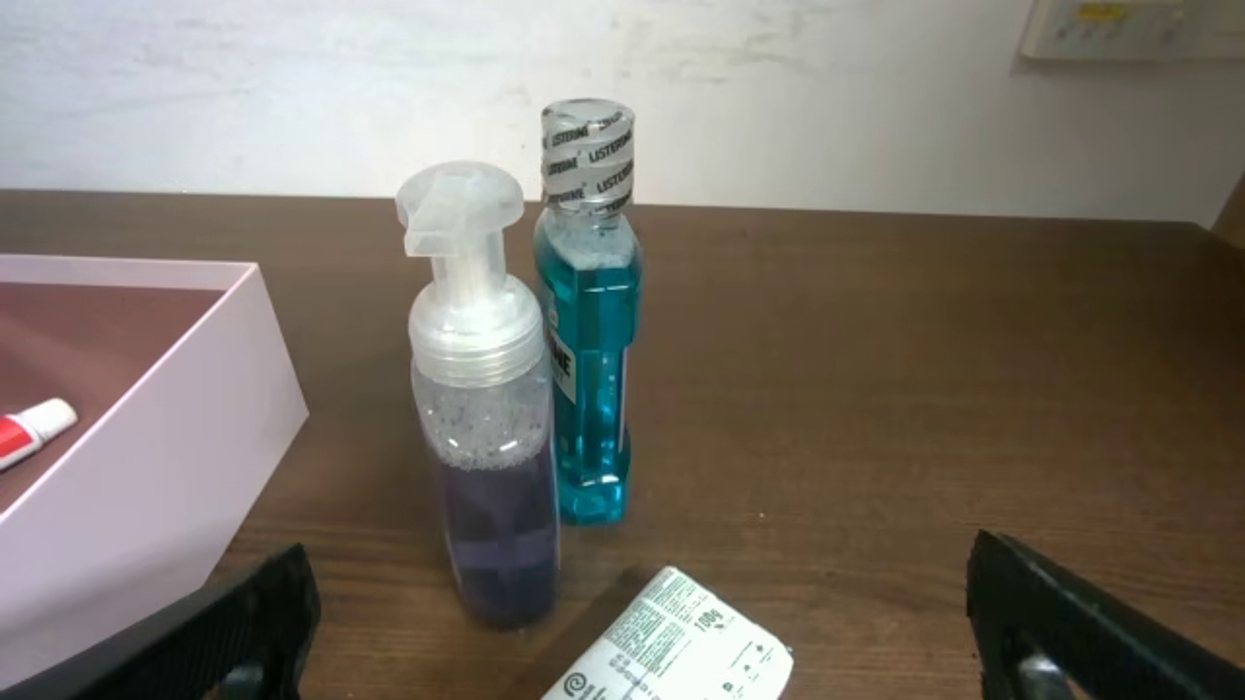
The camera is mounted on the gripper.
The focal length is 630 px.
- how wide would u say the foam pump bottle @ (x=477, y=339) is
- Approximately 4.2 cm.
